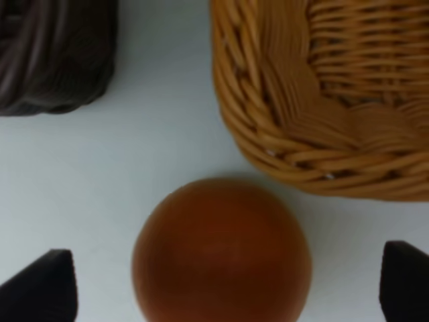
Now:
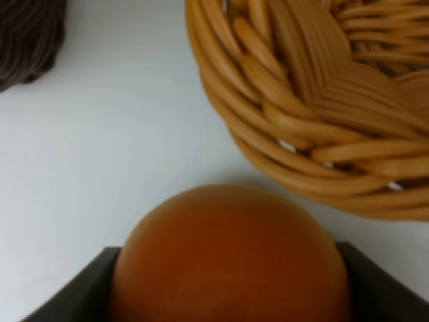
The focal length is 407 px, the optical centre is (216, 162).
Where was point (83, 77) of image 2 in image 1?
[127, 101]
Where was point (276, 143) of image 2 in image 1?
[263, 151]
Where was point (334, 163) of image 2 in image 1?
[296, 162]
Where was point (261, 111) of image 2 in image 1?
[255, 132]
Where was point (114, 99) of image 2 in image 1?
[150, 118]
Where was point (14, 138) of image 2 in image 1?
[74, 146]
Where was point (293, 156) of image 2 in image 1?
[273, 158]
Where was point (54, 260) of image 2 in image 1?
[102, 238]
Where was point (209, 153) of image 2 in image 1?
[220, 160]
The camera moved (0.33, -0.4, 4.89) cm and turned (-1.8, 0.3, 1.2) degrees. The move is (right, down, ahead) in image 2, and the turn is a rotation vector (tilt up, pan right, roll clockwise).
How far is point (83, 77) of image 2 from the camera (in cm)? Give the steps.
Same point in image 1: (127, 101)
Lens distortion: small
With the camera's turn undone = (127, 101) rotated by (1.8, -0.3, -1.2) degrees = (123, 90)
Parallax in x = 123 − 83 = 40 px
Pixels from centre = 123 − 216 = -93 px
Depth = (focal length × move right − pixels from centre × move ahead) / parallax = (407 × 0.33 − (-93) × 4.89) / 40 = (134.31 − (-454.77)) / 40 = 589.08 / 40 = 14.7 cm
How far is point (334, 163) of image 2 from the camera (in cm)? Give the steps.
Same point in image 1: (296, 162)
Lens distortion: small
With the camera's turn undone = (296, 162) rotated by (1.8, -0.3, -1.2) degrees = (294, 148)
Parallax in x = 294 − 334 = -40 px
Pixels from centre = 294 − 216 = 78 px
Depth = (focal length × move right − pixels from centre × move ahead) / parallax = (407 × 0.33 − 78 × 4.89) / (-40) = (134.31 − 381.42) / (-40) = -247.11 / (-40) = 6.2 cm
